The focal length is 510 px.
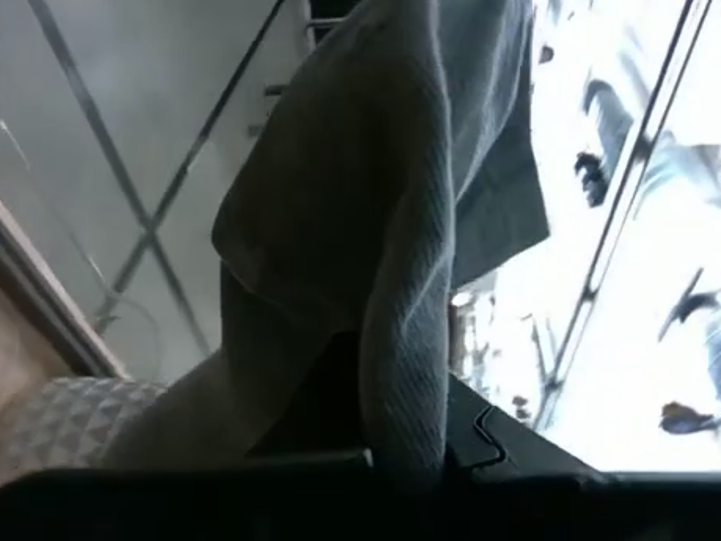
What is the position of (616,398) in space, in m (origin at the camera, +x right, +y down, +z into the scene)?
(1.744, 0.873, 3.480)

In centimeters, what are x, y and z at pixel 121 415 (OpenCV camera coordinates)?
(-16.6, 10.1, 34.7)

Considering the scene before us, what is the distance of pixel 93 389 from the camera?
384 millimetres

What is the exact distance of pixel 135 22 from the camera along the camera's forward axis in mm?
2050

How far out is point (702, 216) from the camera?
118.75 inches

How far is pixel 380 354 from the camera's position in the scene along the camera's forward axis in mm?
73

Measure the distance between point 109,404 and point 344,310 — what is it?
311 mm

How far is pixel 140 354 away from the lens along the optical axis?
208.5 centimetres

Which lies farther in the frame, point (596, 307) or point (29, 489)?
point (596, 307)

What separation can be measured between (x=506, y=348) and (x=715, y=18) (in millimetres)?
2579

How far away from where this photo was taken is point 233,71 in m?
3.10

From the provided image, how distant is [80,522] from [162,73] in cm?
256.7

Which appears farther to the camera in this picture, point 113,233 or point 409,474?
point 113,233

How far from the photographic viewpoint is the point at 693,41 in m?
3.04

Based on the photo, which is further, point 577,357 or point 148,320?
point 577,357

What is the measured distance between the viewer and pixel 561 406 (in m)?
3.94

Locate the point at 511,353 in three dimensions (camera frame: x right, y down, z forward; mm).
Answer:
(1242, 681, 4220)

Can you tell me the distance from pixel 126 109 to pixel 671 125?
3152mm

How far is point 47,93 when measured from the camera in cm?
155.2

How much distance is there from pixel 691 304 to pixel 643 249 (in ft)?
1.70

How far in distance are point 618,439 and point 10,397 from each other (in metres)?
3.80

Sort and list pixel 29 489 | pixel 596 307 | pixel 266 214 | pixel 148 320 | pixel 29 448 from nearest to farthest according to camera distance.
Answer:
pixel 29 489
pixel 266 214
pixel 29 448
pixel 148 320
pixel 596 307

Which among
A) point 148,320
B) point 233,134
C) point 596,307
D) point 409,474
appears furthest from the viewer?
point 596,307
